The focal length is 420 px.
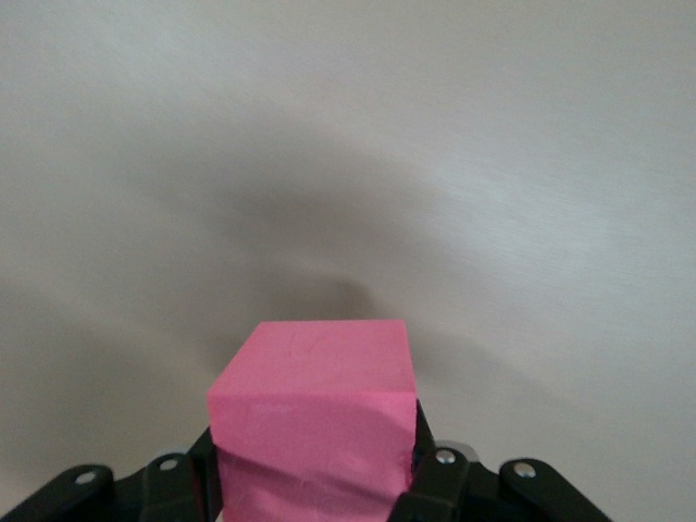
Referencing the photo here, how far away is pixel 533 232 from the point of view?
0.209 m

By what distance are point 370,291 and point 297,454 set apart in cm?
11.7

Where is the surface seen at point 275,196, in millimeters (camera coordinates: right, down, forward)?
(-40, -36, 226)

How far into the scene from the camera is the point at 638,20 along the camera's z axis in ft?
0.621

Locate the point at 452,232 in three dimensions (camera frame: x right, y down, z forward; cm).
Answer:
(5.2, -1.6, 21.5)

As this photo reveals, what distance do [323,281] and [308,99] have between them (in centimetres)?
9.5

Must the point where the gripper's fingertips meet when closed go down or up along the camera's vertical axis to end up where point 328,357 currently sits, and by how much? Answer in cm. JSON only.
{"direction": "up", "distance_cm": 2.9}

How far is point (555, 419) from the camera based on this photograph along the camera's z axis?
8.69 inches

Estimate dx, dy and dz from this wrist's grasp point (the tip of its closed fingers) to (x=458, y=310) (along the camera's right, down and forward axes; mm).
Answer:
(67, -35, 57)

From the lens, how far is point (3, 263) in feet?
0.838

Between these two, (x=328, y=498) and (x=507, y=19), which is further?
(x=507, y=19)

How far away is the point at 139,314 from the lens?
0.810 ft

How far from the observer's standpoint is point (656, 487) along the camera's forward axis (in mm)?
218

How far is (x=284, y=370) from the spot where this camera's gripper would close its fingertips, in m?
0.045

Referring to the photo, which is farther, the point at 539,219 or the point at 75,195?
the point at 75,195

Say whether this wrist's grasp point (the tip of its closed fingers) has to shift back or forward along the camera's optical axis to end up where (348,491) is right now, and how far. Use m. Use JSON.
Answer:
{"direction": "back", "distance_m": 0.044}

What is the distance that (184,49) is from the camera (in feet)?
0.726

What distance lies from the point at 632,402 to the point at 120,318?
0.942 ft

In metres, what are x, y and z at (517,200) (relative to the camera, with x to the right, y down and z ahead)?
(0.083, -0.031, 0.208)

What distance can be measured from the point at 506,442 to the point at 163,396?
0.655 feet

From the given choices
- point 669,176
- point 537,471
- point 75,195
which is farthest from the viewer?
point 75,195

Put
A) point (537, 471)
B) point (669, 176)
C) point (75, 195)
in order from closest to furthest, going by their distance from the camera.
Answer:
point (537, 471) < point (669, 176) < point (75, 195)

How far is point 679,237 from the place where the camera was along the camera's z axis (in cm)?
20.0

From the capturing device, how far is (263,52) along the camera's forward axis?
0.216m

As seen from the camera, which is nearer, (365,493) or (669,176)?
(365,493)

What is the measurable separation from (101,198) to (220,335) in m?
0.104

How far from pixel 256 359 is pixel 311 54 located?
157mm
